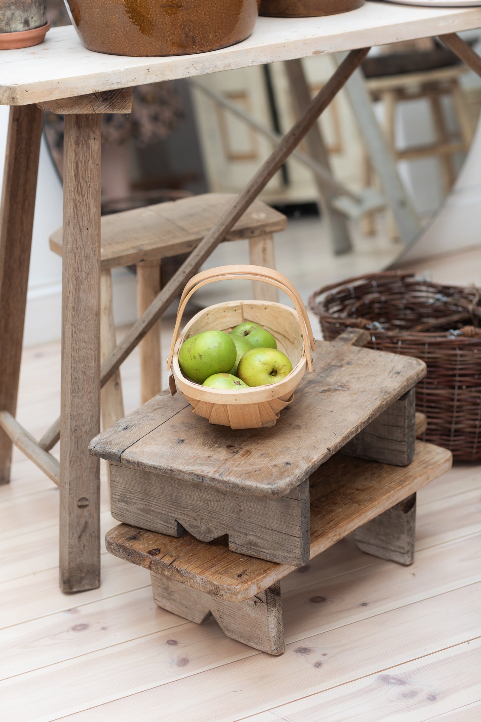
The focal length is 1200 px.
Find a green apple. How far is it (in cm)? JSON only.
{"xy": [207, 355], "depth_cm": 164.0}
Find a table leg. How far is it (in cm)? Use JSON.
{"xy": [81, 352], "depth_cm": 177.1}
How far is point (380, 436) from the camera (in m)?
1.827
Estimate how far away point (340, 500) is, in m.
1.753
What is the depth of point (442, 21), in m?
1.742
